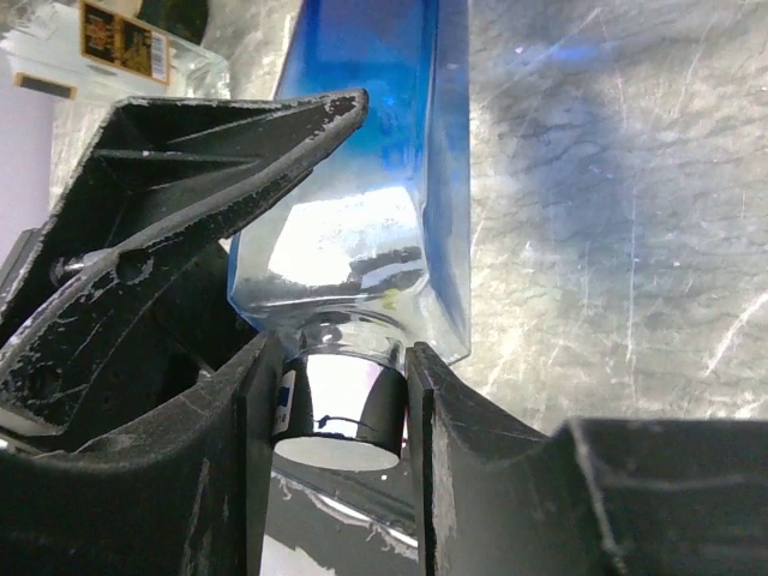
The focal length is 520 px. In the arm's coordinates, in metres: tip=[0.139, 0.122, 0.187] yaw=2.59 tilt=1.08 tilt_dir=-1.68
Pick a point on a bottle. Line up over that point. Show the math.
Bottle: at (341, 257)
Spot straight below the gripper: (564, 332)
Offset right in the picture ≈ 0.016 m (as if seen from straight overhead; perspective puts the point's pixel left of the landing spot)
Offset up in the picture ≈ 0.024 m
Picture right, in the arm's axes = (cos(yaw), sin(yaw)) = (cos(2.59), sin(2.59)) = (-0.852, 0.524)
Picture up, in the arm's axes = (-sin(yaw), cos(yaw)) = (-0.524, -0.852)
Move = offset right × picture right + offset up × picture up = 0.016 × (-0.852, 0.524) + 0.024 × (-0.524, -0.852) = (-0.026, -0.012) m
Goal = tip + move = (0.139, 0.122) + (-0.026, -0.012) = (0.113, 0.110) m
Length of the move = √((-0.026)² + (-0.012)²) = 0.029 m
Lined up already (within 0.02 m)? 0.029 ≥ 0.02, so no
